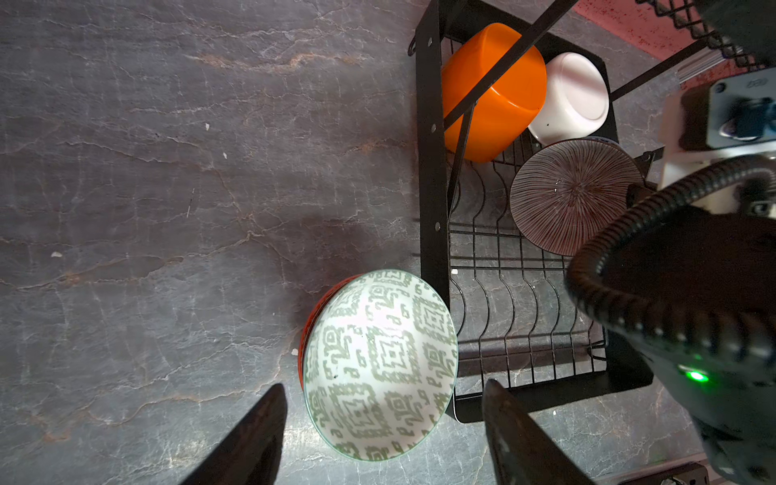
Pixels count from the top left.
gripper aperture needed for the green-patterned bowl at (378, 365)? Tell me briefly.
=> Around 11.8 cm across.
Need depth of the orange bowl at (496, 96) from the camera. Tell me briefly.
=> About 24.7 cm from the camera.
